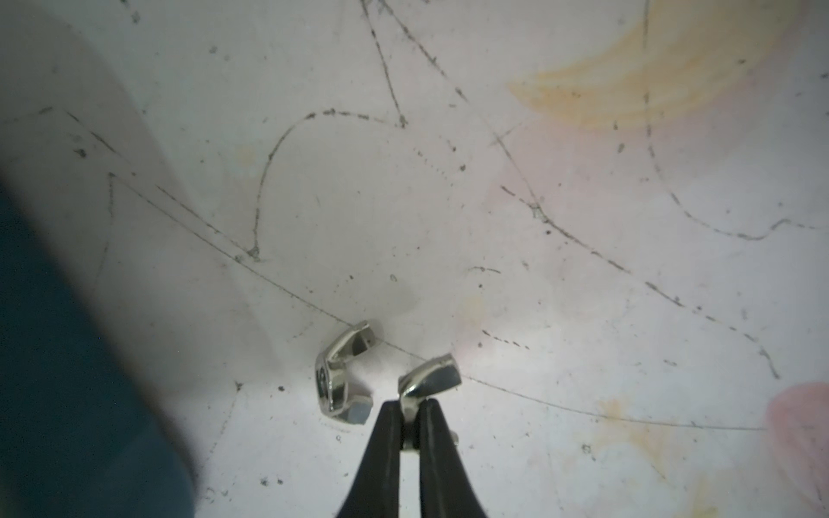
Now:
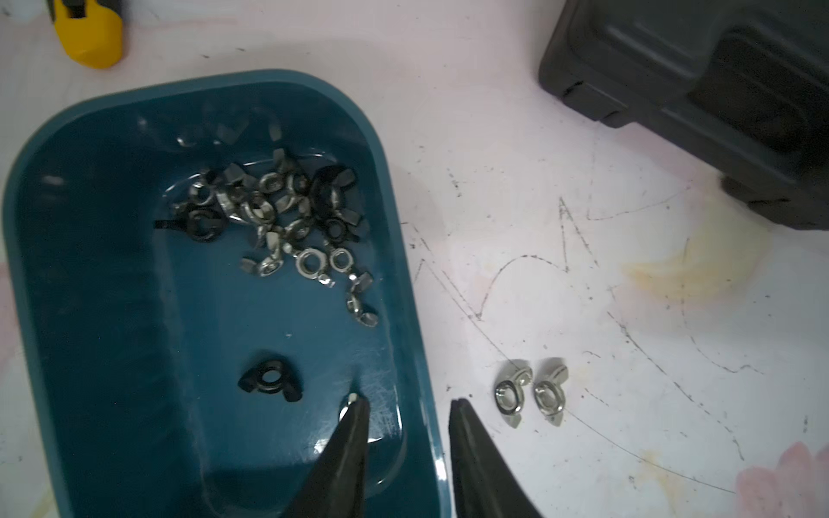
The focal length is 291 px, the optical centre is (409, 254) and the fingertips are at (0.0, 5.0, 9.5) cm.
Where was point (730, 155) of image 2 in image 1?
out of view
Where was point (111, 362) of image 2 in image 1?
out of view
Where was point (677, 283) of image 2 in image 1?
[634, 94]
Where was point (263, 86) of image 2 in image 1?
out of view
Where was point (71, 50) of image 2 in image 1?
out of view
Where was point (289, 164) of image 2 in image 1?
out of view
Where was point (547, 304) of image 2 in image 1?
[379, 201]
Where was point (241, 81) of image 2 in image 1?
out of view
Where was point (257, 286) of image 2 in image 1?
out of view
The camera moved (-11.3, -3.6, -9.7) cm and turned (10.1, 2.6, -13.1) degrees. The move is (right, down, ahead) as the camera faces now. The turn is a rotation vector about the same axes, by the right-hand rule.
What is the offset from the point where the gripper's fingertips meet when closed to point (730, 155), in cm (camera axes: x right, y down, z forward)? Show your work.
Same point in image 1: out of view, so can't triangulate
Depth ≈ 17.2 cm
Right of the camera ≈ 19.1 cm
Down from the camera ≈ -5.5 cm
Offset = (right, down, depth) − fingertips = (19.1, -5.5, 17.2) − (0.0, 5.0, 9.5) = (19.1, -10.5, 7.7) cm
Would closing now pinch that exact spot? no
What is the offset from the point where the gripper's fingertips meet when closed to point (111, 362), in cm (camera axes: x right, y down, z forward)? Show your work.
Same point in image 1: out of view, so can't triangulate
Depth ≈ 15.4 cm
Right of the camera ≈ -15.9 cm
Down from the camera ≈ 5.4 cm
Offset = (right, down, depth) − fingertips = (-15.9, 5.4, 15.4) − (0.0, 5.0, 9.5) = (-15.9, 0.4, 5.9) cm
Would closing now pinch that exact spot? no
